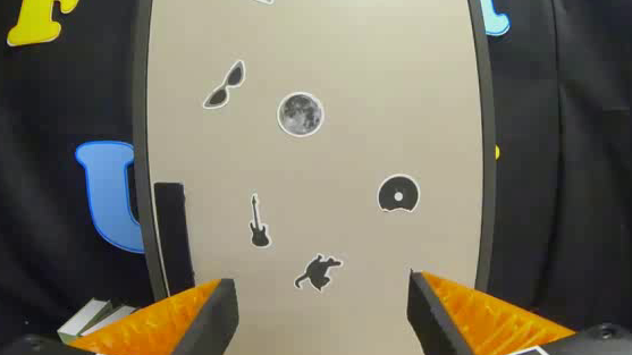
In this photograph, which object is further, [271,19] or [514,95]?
[514,95]

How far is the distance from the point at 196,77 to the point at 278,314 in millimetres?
296

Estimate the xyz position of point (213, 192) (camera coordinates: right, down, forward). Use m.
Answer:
(-0.100, 0.019, 0.357)

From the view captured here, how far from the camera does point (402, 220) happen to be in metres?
0.37

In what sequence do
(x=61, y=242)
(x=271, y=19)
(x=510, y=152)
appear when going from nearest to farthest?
(x=271, y=19) → (x=61, y=242) → (x=510, y=152)

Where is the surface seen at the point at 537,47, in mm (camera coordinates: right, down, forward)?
(703, -443, 953)

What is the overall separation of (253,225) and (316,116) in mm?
137

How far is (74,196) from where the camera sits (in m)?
0.77

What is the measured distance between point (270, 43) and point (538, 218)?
1.09 m

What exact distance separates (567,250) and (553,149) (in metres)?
0.38

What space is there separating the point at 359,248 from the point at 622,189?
0.90 meters

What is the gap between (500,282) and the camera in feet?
3.51

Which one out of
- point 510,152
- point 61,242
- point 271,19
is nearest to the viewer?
point 271,19

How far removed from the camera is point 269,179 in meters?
0.36

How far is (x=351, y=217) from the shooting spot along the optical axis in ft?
1.20

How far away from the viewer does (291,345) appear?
38.8 cm

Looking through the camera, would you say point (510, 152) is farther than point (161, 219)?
Yes

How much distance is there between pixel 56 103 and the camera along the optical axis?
72.9 cm

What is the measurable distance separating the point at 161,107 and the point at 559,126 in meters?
1.16

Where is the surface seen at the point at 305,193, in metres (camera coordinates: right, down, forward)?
(-0.010, 0.018, 0.360)

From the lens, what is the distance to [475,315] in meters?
0.11

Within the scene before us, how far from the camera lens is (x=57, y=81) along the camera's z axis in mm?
721

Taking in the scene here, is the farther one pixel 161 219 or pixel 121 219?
pixel 121 219
